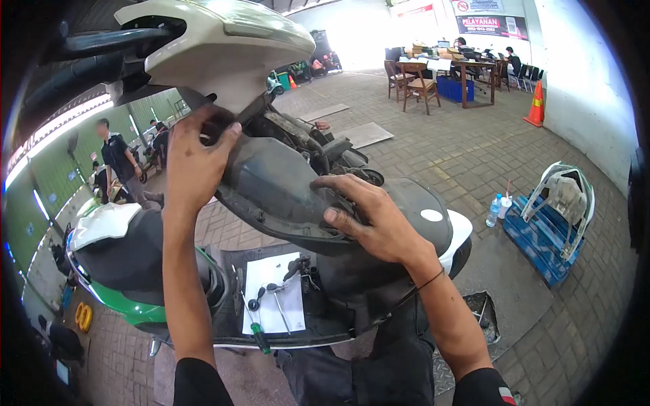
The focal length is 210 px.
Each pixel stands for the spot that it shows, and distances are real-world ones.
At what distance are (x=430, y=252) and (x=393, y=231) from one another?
0.07 metres

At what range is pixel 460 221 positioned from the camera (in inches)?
22.86

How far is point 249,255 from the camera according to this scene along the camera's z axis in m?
0.78

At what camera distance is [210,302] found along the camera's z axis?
57.8cm

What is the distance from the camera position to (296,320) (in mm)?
523

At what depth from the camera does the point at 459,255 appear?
0.63 m

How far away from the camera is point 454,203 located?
120.0 cm

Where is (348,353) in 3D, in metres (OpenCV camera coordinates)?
(0.093, 0.651, 0.714)

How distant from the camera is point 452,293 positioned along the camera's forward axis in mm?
227

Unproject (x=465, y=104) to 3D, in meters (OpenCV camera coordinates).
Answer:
(2.157, -1.500, 2.449)

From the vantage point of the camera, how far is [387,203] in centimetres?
25.0

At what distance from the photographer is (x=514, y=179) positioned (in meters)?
1.18

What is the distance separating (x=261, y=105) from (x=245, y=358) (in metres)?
1.13

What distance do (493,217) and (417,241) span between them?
3.752 feet

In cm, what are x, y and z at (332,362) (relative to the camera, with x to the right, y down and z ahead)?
(1.8, 48.9, 49.2)

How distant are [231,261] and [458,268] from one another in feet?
3.00

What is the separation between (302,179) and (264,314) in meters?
0.49
